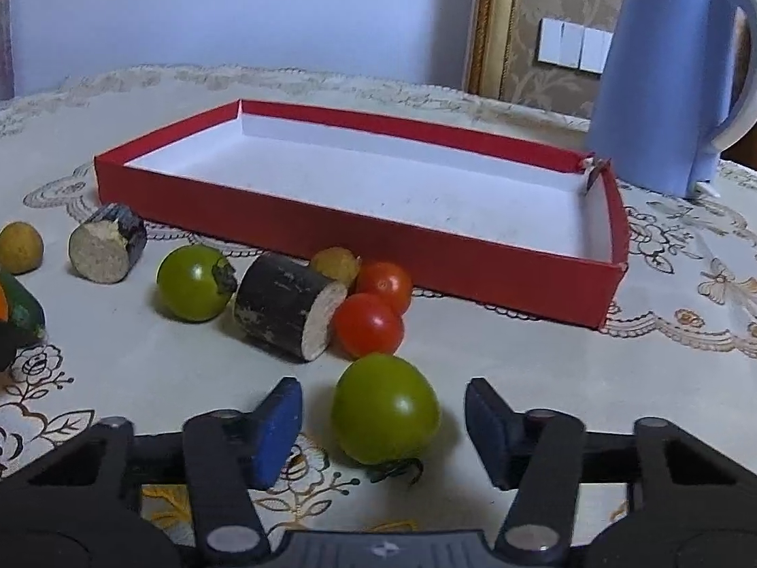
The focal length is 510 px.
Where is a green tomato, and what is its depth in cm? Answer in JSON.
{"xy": [387, 414], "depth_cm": 14.4}
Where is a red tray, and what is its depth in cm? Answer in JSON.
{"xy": [489, 218], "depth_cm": 32.8}
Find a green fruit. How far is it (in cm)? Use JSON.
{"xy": [194, 279], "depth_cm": 20.1}
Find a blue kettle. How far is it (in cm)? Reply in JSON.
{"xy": [662, 120], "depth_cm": 40.9}
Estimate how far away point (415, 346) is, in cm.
21.1
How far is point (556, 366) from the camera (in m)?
0.205
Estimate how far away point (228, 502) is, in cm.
6.4
